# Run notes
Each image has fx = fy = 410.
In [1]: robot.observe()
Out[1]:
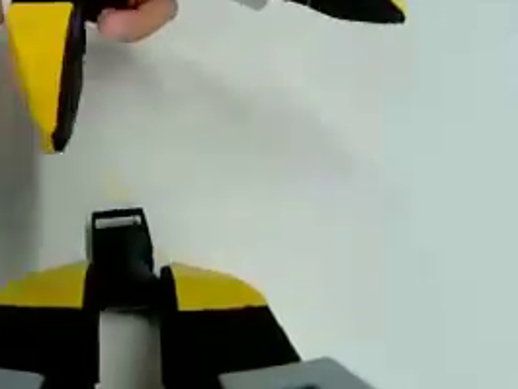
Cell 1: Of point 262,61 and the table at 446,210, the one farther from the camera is point 262,61.
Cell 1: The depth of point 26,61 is 9.5 cm.
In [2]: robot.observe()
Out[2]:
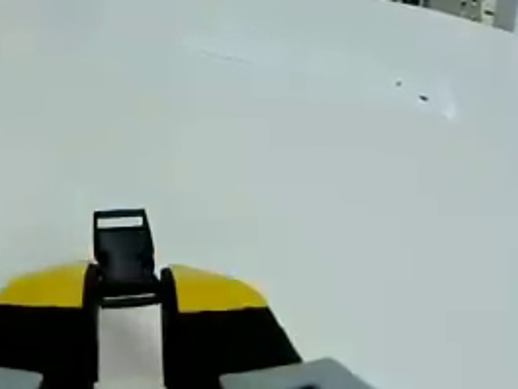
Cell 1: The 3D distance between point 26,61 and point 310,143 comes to 14.7 cm.
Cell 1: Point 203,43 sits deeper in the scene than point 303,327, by 16.0 cm.
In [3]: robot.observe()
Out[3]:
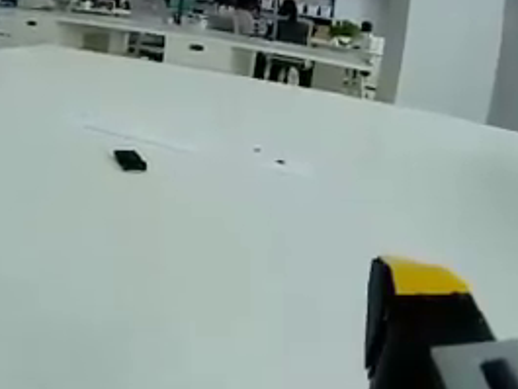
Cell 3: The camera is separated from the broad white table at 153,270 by 21.9 cm.
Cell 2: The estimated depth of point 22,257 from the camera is 15.8 cm.
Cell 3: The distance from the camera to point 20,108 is 41.3 cm.
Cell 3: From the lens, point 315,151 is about 47.6 cm away.
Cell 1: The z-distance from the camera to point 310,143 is 21.1 cm.
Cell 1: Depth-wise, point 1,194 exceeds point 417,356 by 3.0 cm.
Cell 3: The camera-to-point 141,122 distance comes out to 46.1 cm.
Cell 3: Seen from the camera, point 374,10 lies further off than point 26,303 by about 483.4 cm.
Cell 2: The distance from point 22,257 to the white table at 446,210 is 22.4 cm.
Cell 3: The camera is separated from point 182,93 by 65.3 cm.
